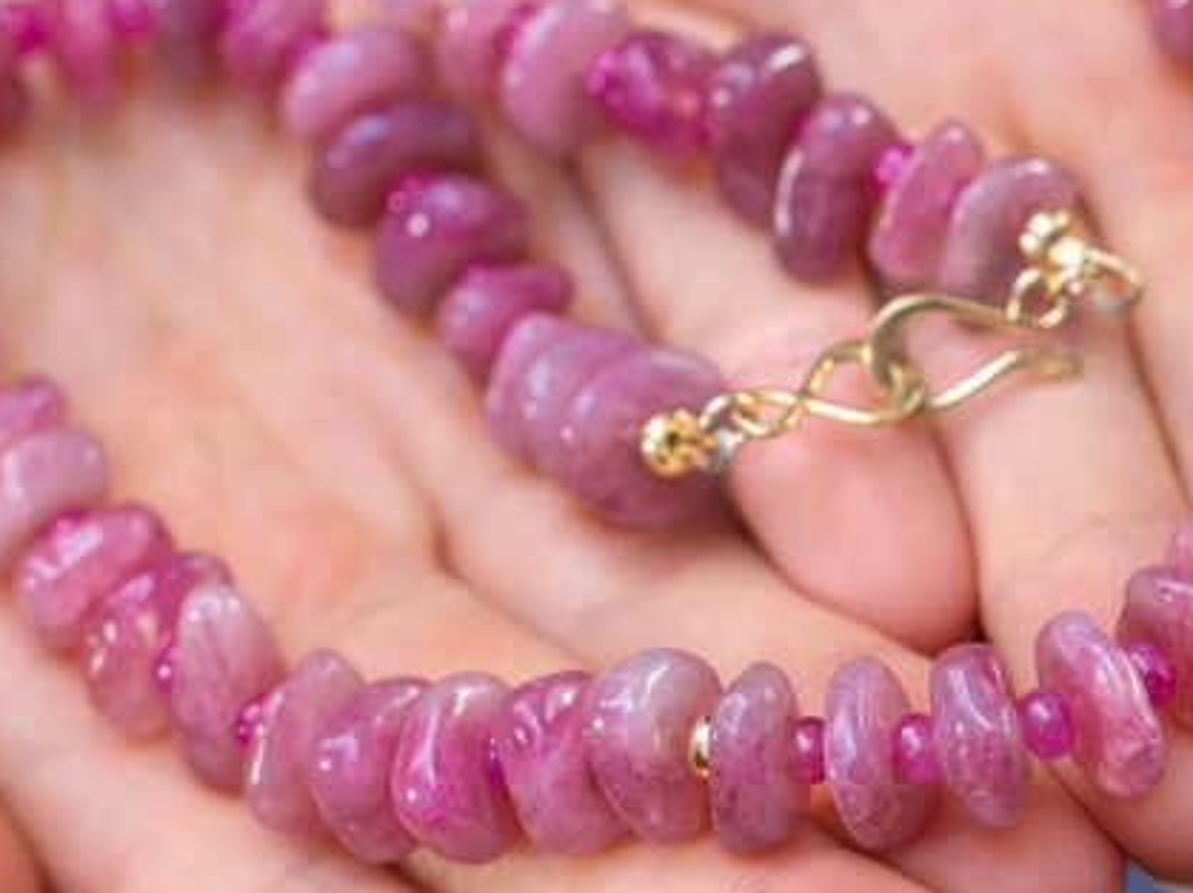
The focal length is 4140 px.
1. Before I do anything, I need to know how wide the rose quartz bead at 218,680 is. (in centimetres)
0.7 cm
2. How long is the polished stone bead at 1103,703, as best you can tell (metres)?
0.012 m
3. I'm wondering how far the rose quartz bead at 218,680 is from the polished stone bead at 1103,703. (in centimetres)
5.5 cm
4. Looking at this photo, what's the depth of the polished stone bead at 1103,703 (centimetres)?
23.8 cm
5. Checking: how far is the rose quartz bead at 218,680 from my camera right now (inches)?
10.0 in
